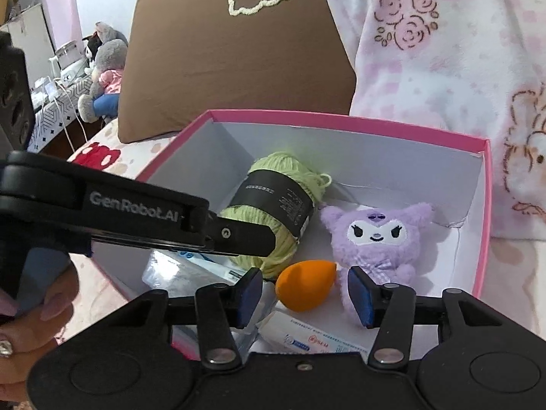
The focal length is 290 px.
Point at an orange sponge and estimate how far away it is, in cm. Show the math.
Position in the image: (304, 285)
Edge pixels: (275, 286), (331, 286)
Span in the image = 331 − 275 = 56 px
Physical span ≈ 4.4 cm
Distance from the camera = focal length × physical span ÷ span in the image = 290 × 4.4 ÷ 56 = 22.8 cm
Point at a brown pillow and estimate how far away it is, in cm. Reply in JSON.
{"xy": [195, 57], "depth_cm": 40.8}
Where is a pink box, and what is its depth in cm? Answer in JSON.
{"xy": [386, 164], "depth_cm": 23.9}
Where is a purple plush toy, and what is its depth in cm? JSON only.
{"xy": [378, 240], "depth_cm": 22.1}
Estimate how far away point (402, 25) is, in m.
0.22
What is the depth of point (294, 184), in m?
0.25
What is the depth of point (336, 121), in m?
0.23
